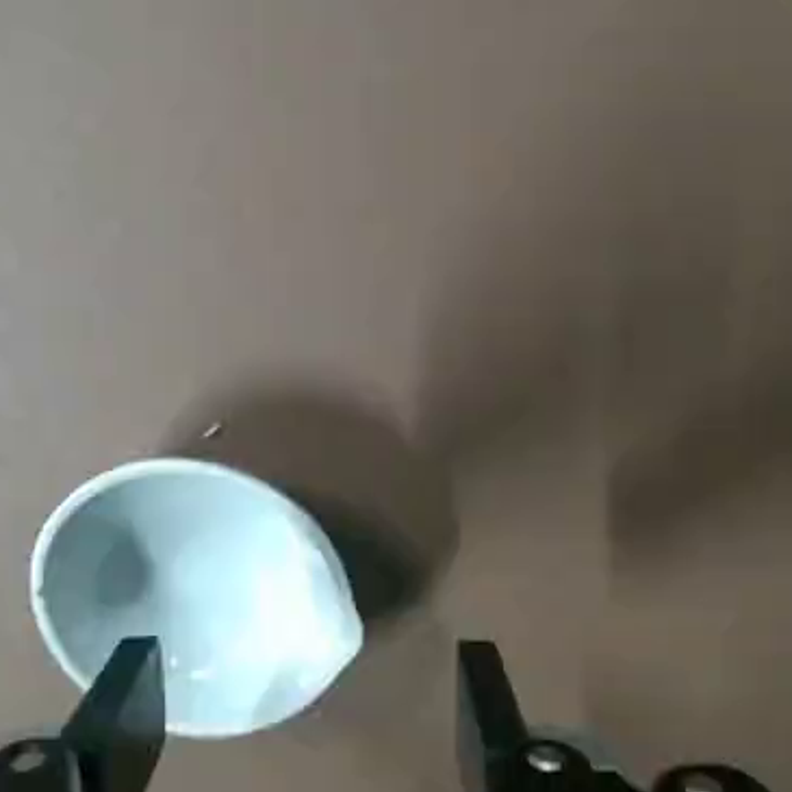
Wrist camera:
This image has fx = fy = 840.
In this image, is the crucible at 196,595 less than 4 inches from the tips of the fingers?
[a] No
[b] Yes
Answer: [b] Yes
